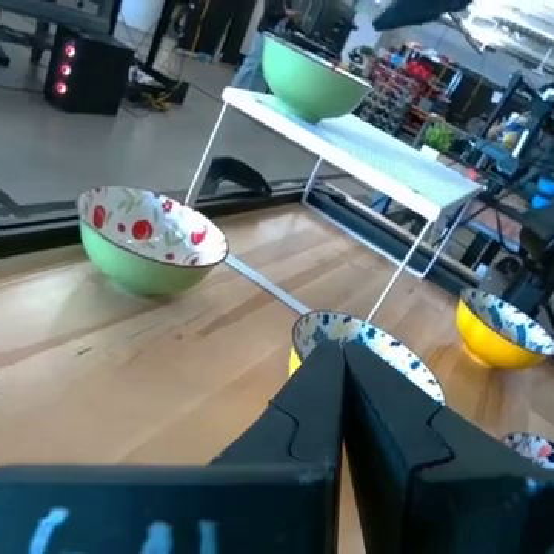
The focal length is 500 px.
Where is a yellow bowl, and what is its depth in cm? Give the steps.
Pixel: (508, 343)
Edges: (458, 313), (541, 359)
Apparent size = sqrt((541 - 458)**2 + (359 - 313)**2) = 95 px
Physical size ~ 9.7 cm
Depth = focal length * physical size / apparent size = 500 * 9.7 / 95 = 51.1 cm
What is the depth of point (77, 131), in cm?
303.3
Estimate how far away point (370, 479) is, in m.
0.079
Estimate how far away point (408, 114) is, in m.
3.841
